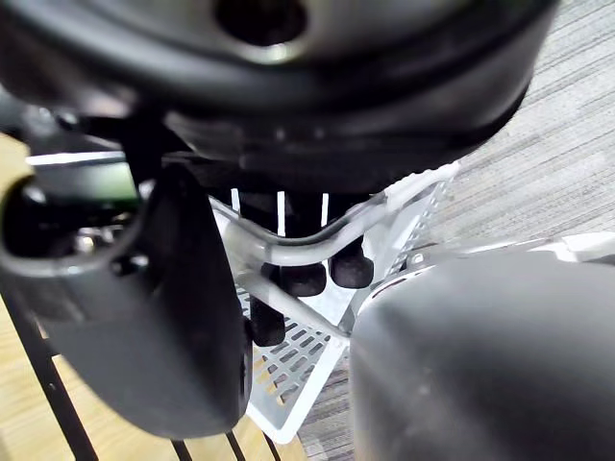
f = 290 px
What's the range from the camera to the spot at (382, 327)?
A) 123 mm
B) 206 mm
A)
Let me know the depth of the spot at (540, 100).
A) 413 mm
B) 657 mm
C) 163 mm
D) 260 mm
B)
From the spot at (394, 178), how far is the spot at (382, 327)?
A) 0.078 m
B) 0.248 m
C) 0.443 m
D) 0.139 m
A)
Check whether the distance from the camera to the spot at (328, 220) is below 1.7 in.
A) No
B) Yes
A)
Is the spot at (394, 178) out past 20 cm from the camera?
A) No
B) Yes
A)
